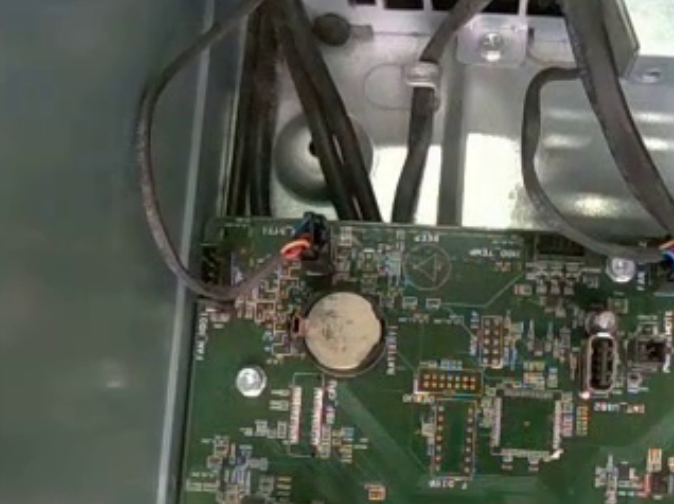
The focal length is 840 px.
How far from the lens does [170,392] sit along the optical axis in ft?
0.714

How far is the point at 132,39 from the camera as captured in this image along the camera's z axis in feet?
0.640

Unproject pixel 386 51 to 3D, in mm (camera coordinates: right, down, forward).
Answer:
(15, -58, 256)

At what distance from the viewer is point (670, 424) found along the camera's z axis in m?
0.201

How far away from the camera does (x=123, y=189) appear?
0.630 ft

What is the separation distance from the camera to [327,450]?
21.4cm

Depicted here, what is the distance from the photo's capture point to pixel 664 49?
140 mm

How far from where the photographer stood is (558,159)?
236mm

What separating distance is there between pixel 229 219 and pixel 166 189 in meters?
0.023

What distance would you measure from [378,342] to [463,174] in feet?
0.191

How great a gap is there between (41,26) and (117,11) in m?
0.032

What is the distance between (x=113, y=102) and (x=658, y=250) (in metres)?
0.123

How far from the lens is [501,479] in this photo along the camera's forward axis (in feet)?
0.672

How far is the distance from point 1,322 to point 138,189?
0.199 feet

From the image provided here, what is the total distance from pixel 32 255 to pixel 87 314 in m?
0.024

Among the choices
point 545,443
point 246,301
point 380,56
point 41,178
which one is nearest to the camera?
point 41,178

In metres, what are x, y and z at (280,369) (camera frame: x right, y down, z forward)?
(-0.014, 0.031, 0.221)

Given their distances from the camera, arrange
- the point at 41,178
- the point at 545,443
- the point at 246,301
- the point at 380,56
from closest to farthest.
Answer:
1. the point at 41,178
2. the point at 545,443
3. the point at 246,301
4. the point at 380,56

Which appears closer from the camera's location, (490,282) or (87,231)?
(87,231)

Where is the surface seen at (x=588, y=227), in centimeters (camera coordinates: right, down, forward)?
(7.0, -0.7, 23.0)

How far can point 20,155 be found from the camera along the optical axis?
0.152 m

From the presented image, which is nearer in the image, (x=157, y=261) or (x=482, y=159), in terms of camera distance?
(x=157, y=261)

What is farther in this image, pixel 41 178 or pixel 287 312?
pixel 287 312
